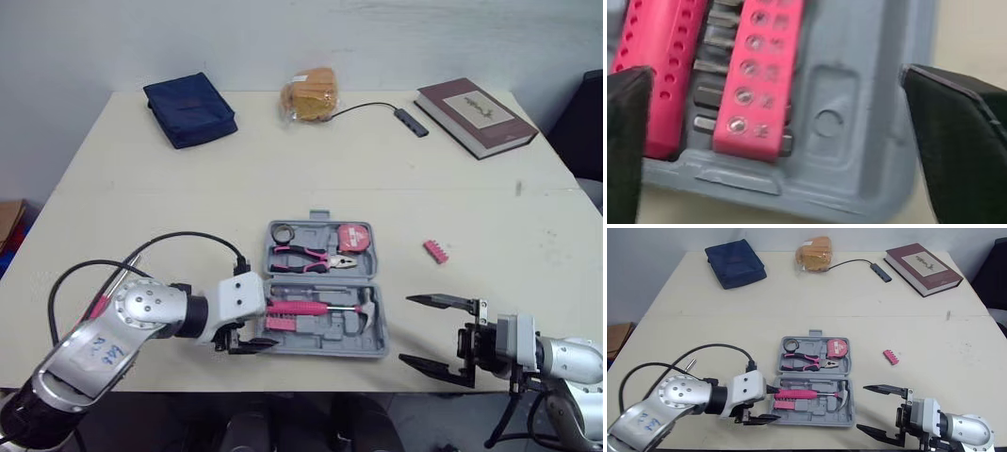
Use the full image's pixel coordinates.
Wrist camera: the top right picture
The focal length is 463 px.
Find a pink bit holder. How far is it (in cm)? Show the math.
Position in the image: (756, 64)
Edge pixels: (729, 64), (793, 77)
Size in pixels = √((793 - 729)² + (77 - 64)²) = 65 px
True size ≈ 1.7 cm
Distance from the camera = focal length × true size / size in pixels = 463 × 1.7 / 65 = 12.1 cm
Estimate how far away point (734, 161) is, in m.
0.119
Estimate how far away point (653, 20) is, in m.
0.123
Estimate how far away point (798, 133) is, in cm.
13.4
